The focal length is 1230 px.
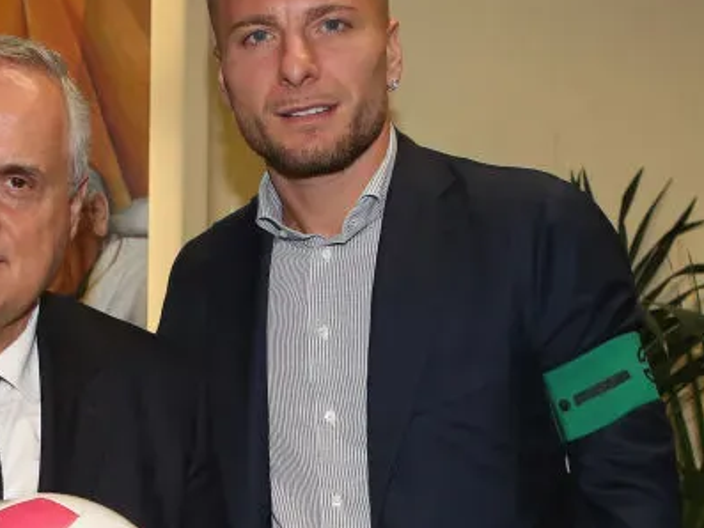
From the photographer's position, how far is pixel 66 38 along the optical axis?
3.08 m

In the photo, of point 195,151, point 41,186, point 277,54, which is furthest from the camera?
point 195,151

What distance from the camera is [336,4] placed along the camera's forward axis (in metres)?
1.91

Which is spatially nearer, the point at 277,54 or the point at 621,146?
the point at 277,54

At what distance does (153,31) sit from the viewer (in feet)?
10.2

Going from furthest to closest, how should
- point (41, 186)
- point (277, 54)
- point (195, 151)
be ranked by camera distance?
1. point (195, 151)
2. point (277, 54)
3. point (41, 186)

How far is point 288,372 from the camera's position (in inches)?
76.5

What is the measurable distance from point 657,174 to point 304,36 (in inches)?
72.9

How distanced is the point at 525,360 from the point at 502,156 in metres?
1.62

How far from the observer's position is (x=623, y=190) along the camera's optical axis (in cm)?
348

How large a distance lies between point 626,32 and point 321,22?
5.95 feet

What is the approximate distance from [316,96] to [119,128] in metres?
1.33

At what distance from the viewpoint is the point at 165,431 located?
66.7 inches

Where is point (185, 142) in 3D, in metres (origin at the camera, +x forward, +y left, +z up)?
(3.13, 0.43, 0.31)

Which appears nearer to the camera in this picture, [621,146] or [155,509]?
[155,509]

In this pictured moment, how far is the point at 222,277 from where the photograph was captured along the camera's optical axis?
2.06 m

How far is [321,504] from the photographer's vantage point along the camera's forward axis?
186 centimetres

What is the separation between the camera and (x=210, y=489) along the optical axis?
1743mm

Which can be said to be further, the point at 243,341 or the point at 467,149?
the point at 467,149

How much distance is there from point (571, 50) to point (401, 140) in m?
1.53

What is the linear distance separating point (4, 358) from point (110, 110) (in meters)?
1.55

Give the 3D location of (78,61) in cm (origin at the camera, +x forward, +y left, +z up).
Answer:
(308, 69, 51)

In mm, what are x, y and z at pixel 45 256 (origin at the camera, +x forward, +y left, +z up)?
(1606, 408, 11)
